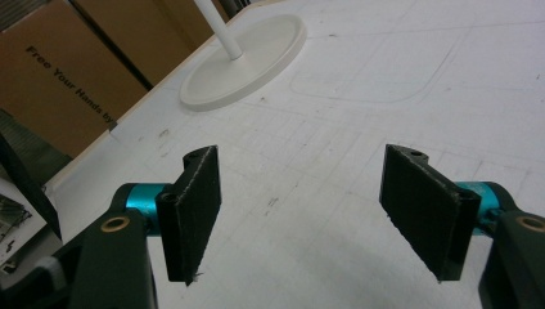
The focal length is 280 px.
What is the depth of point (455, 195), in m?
0.068
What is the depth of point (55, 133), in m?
1.614
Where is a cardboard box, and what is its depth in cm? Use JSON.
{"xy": [71, 89], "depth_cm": 159.4}
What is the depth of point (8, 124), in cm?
271.2
